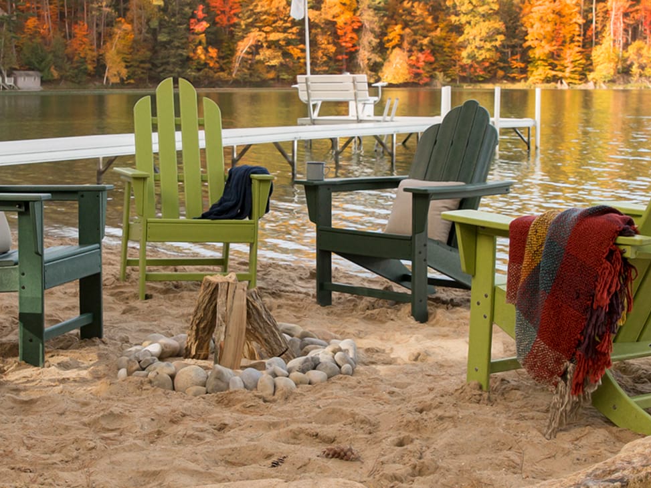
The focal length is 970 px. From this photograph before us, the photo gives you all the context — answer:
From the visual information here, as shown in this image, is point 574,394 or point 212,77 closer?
point 574,394

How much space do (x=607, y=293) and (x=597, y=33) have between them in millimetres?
46712

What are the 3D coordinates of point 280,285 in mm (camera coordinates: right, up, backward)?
(-214, -196, -4599)

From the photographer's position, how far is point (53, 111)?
82.8ft

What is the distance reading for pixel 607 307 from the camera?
2305mm

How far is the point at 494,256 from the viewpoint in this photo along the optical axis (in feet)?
8.98

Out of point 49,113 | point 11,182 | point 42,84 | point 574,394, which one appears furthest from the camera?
point 42,84

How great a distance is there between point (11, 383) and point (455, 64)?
4534 cm

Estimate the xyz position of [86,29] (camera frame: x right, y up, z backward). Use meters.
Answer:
(-11.33, 10.20, -45.69)

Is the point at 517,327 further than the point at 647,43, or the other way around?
the point at 647,43

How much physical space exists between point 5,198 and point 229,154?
1202cm

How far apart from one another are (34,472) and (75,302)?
6.40ft

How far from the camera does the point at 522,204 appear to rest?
897 cm

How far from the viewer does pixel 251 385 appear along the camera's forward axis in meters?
2.80

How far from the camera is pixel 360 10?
45660 millimetres

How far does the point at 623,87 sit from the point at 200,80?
1993 cm

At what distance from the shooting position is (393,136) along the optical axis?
45.7 feet

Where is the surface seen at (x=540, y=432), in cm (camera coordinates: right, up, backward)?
(54, -47, -244)

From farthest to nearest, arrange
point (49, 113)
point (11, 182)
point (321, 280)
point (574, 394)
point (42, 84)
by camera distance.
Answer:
point (42, 84) → point (49, 113) → point (11, 182) → point (321, 280) → point (574, 394)

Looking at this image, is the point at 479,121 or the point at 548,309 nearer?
the point at 548,309

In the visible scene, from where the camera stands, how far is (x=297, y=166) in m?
13.4

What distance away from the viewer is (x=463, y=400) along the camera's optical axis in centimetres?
268

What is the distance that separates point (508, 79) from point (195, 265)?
43936mm
